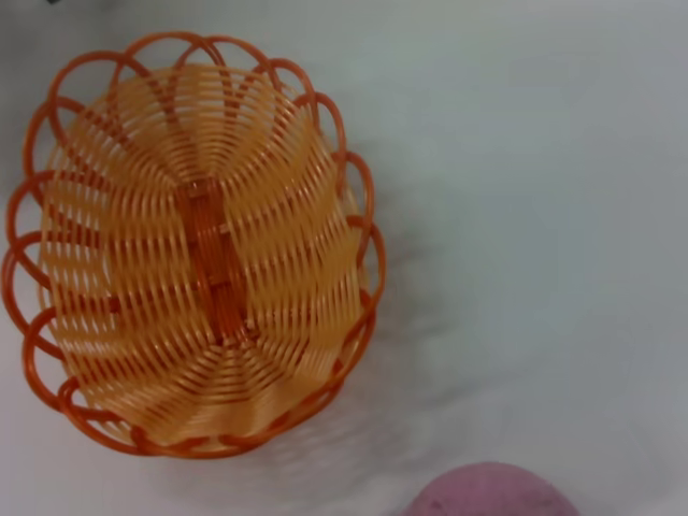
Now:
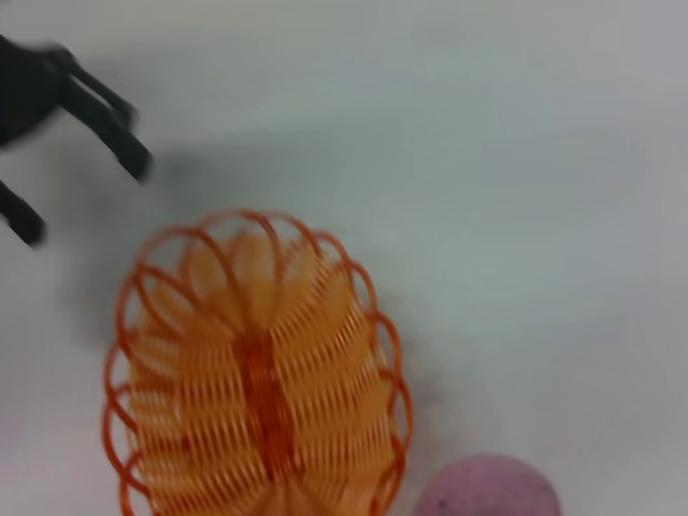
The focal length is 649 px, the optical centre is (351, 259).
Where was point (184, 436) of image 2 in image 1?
[113, 297]
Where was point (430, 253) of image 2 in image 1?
[412, 94]
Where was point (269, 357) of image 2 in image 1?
[218, 210]
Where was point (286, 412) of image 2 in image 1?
[238, 271]
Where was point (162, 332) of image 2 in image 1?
[85, 177]
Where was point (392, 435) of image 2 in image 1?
[361, 289]
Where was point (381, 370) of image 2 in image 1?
[349, 217]
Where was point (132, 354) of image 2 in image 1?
[45, 199]
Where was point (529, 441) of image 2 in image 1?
[522, 302]
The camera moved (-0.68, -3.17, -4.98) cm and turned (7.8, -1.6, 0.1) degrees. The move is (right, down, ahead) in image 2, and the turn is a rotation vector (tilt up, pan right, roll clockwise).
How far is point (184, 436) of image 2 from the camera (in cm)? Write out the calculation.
Match in image 1: (113, 297)
Lens distortion: small
Without the rotation = (113, 297) rotated by (-7.8, 1.6, -0.1) degrees = (130, 387)
Shift in x = 130 - 184 = -54 px
Pixels from centre = 130 - 351 = -221 px
Depth = (focal length × move right - pixels from centre × move ahead) / shift = (649 × (-0.68) - (-221) × (-4.98)) / (-54) = (-441.32 - 1100.58) / (-54) = -1541.9 / (-54) = 28.6 cm
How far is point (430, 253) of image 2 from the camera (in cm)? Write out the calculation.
Match in image 1: (412, 94)
Lens distortion: small
Without the rotation = (412, 94) rotated by (-7.8, 1.6, -0.1) degrees = (428, 185)
Shift in y = 185 - 253 = -68 px
Pixels from centre = 185 - 259 = -74 px
Depth = (focal length × move down - pixels from centre × move ahead) / shift = (649 × (-3.17) - (-74) × (-4.98)) / (-68) = (-2057.33 - 368.52) / (-68) = -2425.85 / (-68) = 35.7 cm
